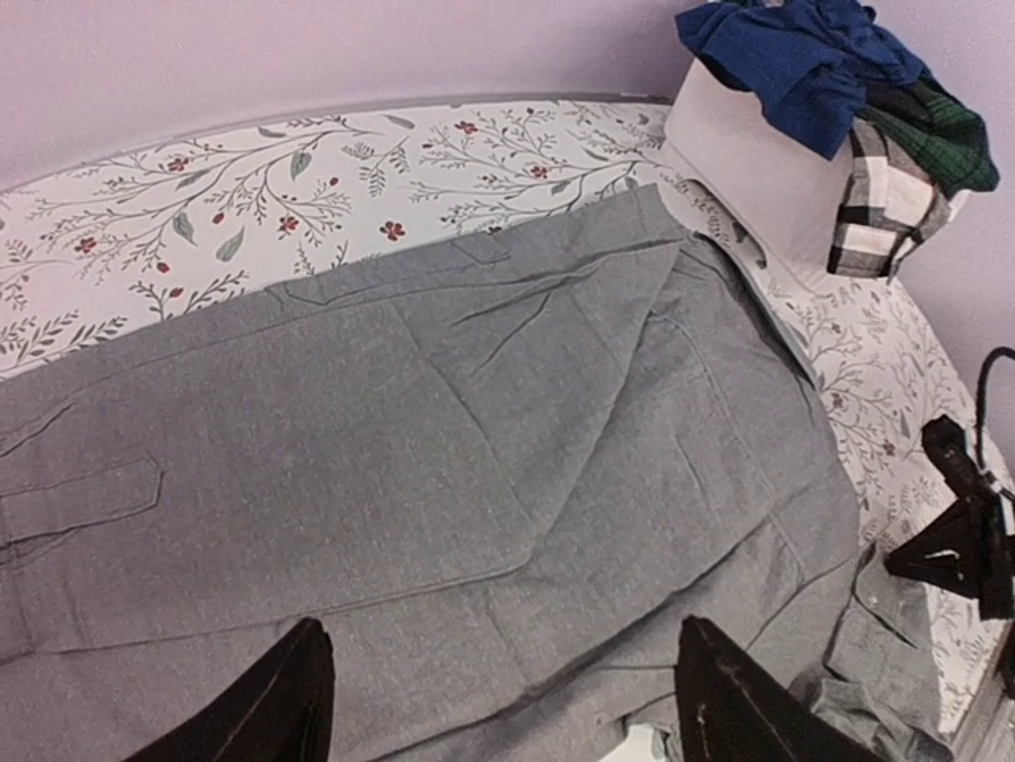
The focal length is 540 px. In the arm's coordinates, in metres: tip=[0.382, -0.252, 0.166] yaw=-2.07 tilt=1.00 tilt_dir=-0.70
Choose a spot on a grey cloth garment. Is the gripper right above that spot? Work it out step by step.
Grey cloth garment: at (509, 451)
Where the gripper would land: (402, 652)
Gap right in the picture ≈ 0.050 m
Gap up in the picture ≈ 0.106 m
Picture right, in the arm's axes = (cos(yaw), sin(yaw)) = (cos(-2.07), sin(-2.07)) = (-0.479, -0.878)
Picture up, in the arm's axes = (-sin(yaw), cos(yaw)) = (0.878, -0.479)
Move = gap right × picture right + gap up × picture up = 0.050 × (-0.479, -0.878) + 0.106 × (0.878, -0.479) = (0.069, -0.095) m
New position = tip + move = (0.382, -0.252) + (0.069, -0.095) = (0.451, -0.347) m
Distance to move = √(0.069² + (-0.095)²) = 0.117 m
Lined up (within 0.02 m)? 0.117 ≥ 0.02, so no
